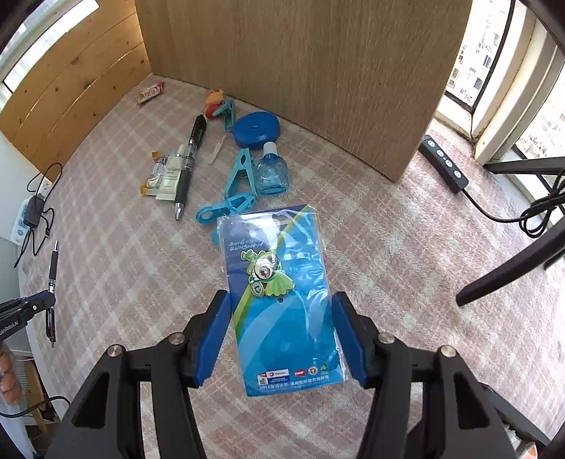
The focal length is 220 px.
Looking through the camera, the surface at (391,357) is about 2.4 inches away.
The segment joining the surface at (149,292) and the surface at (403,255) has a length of 9.2 inches.
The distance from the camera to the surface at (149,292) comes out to 7.3 inches.
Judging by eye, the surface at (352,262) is 6.7 inches from the camera.
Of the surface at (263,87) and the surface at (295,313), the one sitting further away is the surface at (263,87).
